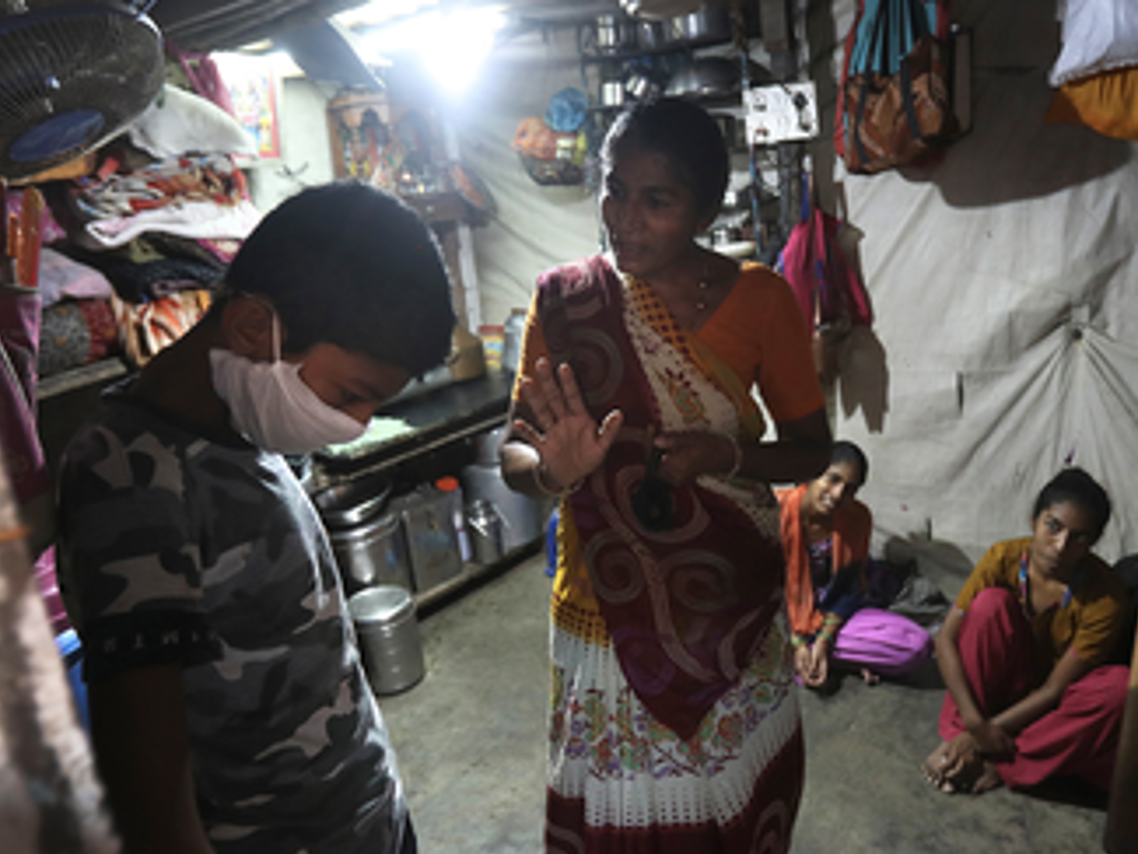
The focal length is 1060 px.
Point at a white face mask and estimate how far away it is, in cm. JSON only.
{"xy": [278, 404], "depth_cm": 91.4}
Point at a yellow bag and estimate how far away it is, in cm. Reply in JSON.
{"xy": [1132, 103], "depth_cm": 190.4}
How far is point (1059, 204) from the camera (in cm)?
219.7
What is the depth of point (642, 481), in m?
1.237
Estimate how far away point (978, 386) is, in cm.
242.0
